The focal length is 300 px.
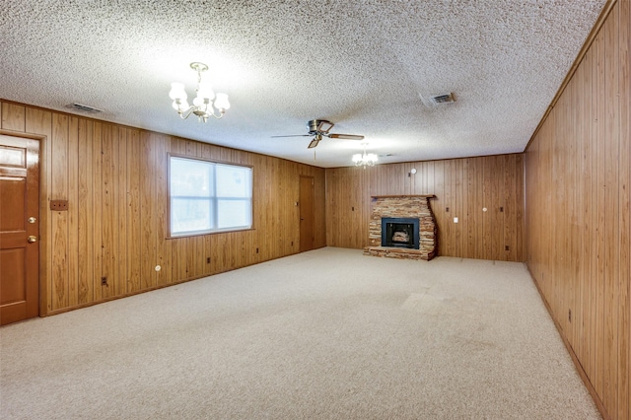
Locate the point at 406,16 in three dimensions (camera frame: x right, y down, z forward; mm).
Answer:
(549, -1166, 1785)

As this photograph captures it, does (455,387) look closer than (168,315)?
Yes

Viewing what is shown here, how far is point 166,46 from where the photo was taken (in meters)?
2.13

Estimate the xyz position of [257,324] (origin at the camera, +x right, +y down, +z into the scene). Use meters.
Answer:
(-0.62, 1.24, 3.21)

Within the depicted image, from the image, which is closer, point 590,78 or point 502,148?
point 590,78

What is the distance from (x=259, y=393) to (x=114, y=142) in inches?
153

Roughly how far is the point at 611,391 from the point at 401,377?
119 cm

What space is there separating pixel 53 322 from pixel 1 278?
2.37ft

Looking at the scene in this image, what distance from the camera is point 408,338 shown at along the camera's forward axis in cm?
283

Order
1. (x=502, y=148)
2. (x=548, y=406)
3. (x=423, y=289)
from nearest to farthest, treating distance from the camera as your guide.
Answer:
(x=548, y=406) → (x=423, y=289) → (x=502, y=148)

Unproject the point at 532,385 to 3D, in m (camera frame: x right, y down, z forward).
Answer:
(1.54, 1.25, 2.11)

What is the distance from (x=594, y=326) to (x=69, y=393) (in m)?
3.63

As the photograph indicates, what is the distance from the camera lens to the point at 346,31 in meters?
1.96

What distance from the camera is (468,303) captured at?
3.82 metres

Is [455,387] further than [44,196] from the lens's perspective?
No

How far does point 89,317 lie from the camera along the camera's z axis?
135 inches

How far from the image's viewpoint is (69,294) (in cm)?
369

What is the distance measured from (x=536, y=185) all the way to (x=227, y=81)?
4672 millimetres

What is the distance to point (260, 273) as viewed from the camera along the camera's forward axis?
557cm

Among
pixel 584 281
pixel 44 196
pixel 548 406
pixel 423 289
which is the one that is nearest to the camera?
pixel 548 406

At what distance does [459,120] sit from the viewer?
403cm

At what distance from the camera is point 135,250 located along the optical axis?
4.38 metres

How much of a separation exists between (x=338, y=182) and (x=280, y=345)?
21.7ft
